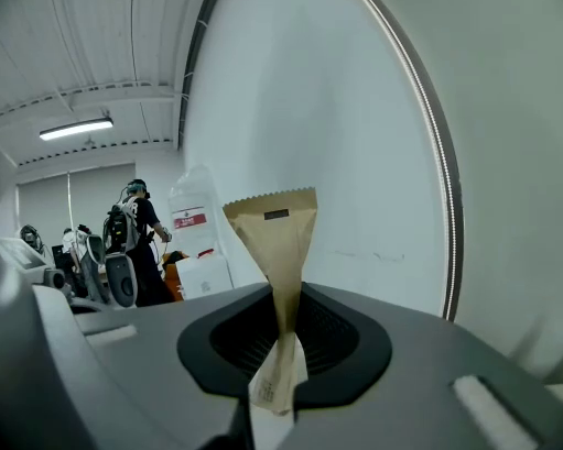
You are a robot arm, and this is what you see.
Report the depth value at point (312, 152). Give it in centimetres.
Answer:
25.4 centimeters
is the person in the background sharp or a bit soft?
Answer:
a bit soft
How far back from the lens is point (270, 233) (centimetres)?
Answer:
10.0 centimeters
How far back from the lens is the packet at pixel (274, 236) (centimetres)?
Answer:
10.0 centimeters
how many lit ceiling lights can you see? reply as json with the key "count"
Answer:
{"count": 1}
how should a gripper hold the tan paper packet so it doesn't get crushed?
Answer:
gently, with a light pinch
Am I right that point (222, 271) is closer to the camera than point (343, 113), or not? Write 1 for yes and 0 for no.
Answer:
0
